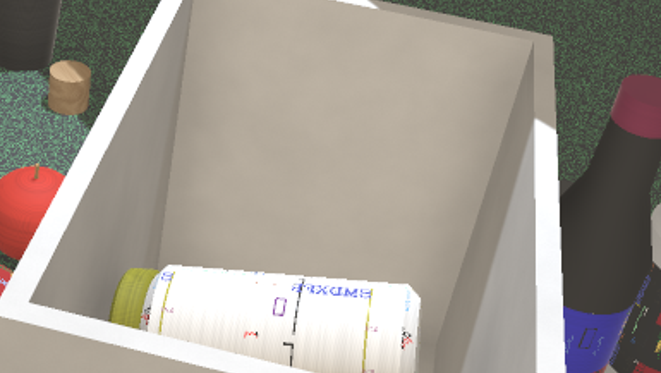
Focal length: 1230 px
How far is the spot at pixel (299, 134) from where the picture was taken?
around 70.7 centimetres

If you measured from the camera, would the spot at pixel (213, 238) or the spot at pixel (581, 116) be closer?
the spot at pixel (213, 238)

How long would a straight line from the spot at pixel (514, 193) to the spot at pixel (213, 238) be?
around 22.3 centimetres

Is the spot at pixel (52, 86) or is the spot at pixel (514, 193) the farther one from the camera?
the spot at pixel (52, 86)

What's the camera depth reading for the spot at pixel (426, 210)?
around 72.5 centimetres

